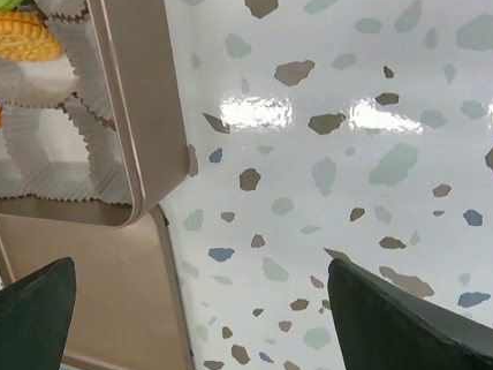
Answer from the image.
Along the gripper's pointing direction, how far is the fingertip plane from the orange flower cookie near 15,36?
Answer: 154 millimeters
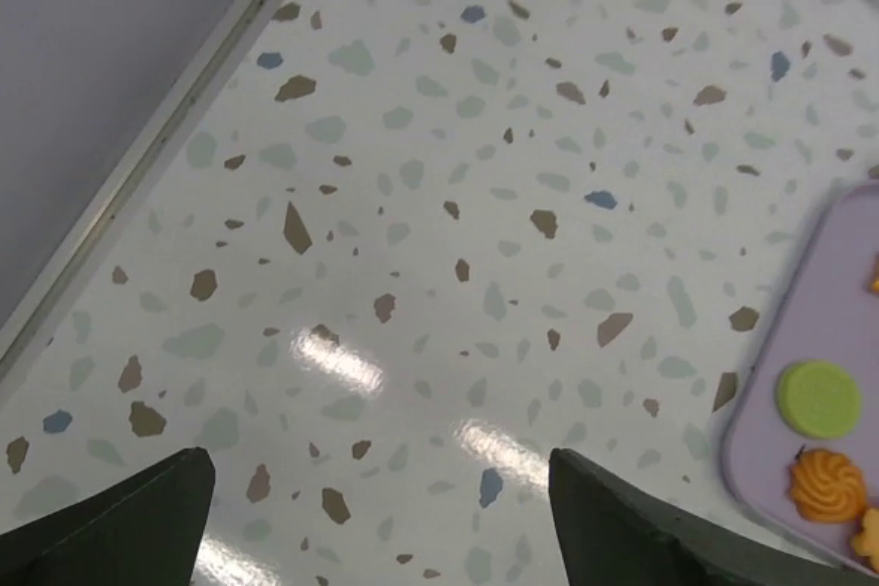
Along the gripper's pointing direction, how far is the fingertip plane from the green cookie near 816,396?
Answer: 121 millimeters
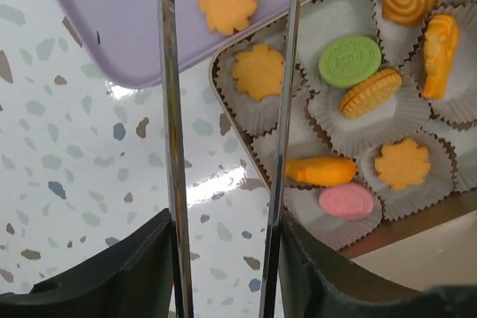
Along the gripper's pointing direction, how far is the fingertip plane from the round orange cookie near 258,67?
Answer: 147 millimeters
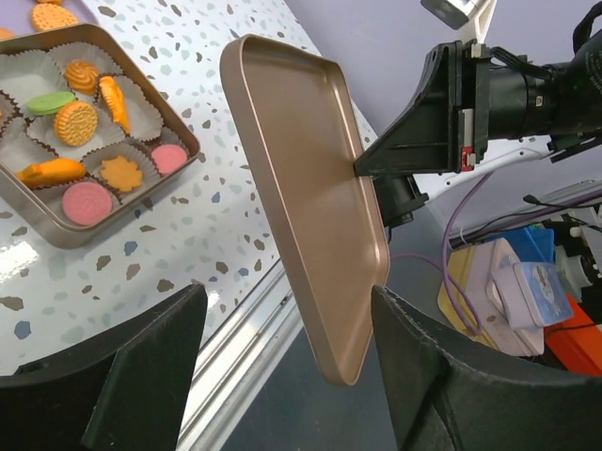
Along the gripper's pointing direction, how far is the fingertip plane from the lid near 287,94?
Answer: 131 millimeters
